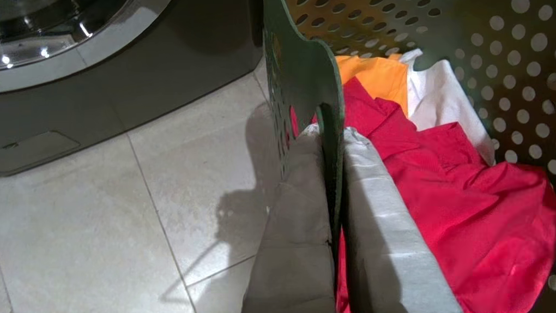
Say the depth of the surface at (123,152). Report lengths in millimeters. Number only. 906
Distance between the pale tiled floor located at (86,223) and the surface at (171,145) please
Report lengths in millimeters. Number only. 269
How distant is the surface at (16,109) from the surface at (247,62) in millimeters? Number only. 463
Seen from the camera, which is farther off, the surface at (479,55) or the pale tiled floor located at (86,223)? pale tiled floor located at (86,223)
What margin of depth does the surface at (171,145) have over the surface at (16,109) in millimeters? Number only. 272
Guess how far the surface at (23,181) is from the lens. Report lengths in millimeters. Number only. 887
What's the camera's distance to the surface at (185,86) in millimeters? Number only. 836
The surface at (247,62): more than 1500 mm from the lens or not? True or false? False.
